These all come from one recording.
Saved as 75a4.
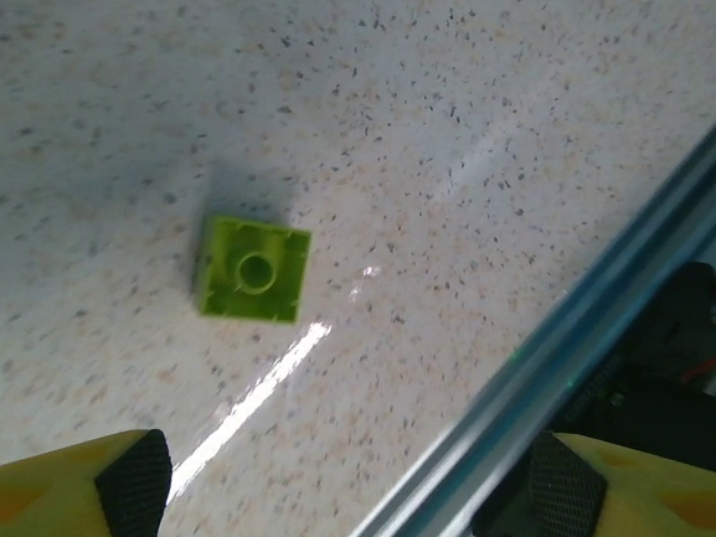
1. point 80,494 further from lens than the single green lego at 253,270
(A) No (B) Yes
(A)
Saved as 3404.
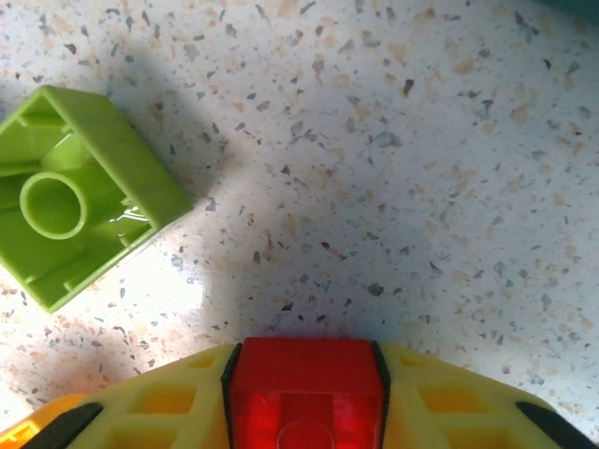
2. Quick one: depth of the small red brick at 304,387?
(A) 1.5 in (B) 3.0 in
(B)
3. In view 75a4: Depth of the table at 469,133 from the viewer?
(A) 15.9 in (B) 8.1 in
(B)
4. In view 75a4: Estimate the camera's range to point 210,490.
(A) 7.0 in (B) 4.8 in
(A)
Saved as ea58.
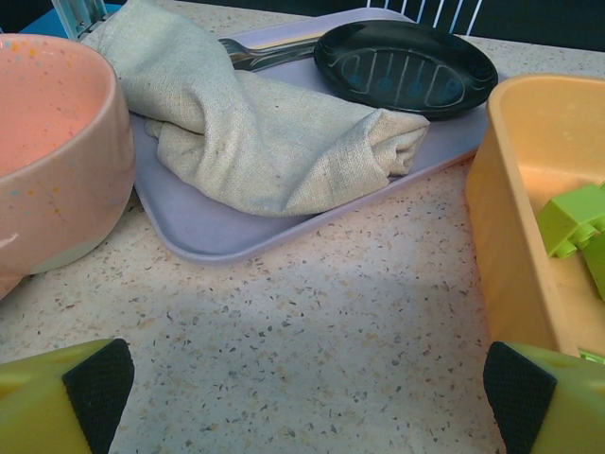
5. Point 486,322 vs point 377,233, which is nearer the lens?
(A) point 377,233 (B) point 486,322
(B)
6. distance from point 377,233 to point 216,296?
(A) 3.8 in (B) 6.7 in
(A)
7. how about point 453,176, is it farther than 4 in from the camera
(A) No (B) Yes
(B)
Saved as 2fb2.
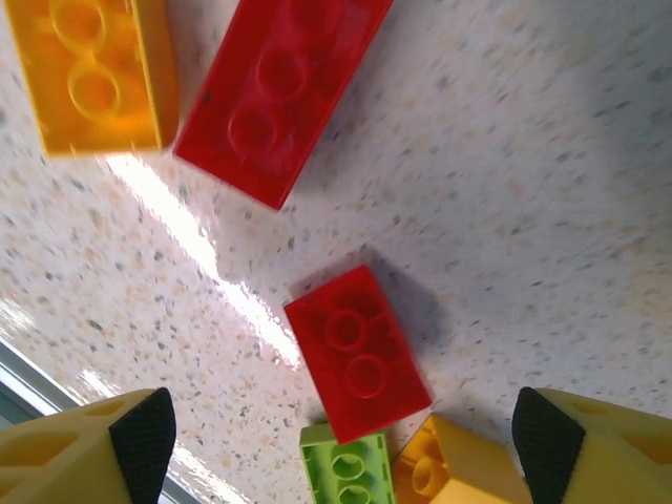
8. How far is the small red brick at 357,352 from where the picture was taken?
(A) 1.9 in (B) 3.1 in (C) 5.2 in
(C)
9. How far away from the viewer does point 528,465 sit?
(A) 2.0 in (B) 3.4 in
(B)
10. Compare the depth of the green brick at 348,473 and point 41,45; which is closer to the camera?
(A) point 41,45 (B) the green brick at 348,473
(A)
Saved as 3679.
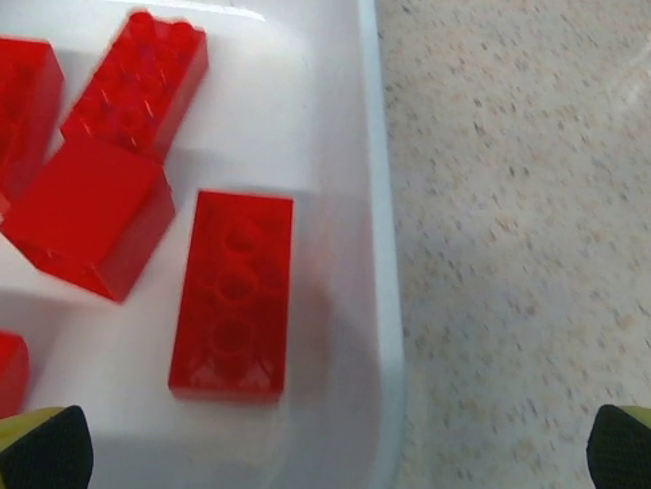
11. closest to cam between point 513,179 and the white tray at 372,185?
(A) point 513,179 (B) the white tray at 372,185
(B)
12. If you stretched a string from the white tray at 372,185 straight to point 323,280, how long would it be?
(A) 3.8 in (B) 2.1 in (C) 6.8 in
(B)
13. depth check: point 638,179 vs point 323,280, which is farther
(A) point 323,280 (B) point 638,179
(B)
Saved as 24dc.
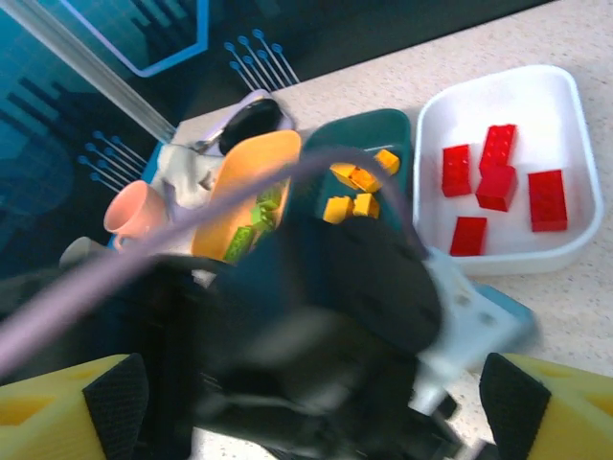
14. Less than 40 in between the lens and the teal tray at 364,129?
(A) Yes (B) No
(A)
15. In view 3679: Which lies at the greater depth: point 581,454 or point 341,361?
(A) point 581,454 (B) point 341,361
(A)
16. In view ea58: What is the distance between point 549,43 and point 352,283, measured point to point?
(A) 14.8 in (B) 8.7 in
(A)
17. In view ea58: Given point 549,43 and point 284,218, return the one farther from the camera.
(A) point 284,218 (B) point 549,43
(B)
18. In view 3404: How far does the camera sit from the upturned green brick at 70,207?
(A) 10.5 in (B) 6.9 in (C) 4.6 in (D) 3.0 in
(D)
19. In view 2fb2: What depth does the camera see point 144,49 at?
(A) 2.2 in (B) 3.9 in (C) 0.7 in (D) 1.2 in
(B)
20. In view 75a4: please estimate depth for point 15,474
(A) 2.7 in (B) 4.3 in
(A)
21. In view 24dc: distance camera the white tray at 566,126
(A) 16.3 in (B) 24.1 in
(A)
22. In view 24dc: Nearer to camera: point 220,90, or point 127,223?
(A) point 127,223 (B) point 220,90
(A)
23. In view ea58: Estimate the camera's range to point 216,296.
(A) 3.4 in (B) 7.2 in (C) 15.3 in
(B)
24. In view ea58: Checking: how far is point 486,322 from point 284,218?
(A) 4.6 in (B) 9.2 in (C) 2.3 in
(A)
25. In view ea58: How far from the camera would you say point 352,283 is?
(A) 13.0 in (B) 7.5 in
(B)
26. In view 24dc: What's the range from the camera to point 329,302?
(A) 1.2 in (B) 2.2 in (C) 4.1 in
(C)
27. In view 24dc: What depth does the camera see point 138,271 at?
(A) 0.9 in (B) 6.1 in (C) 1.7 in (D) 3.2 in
(B)
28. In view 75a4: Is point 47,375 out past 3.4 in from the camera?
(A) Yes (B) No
(A)
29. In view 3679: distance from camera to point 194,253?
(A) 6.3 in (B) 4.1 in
(A)
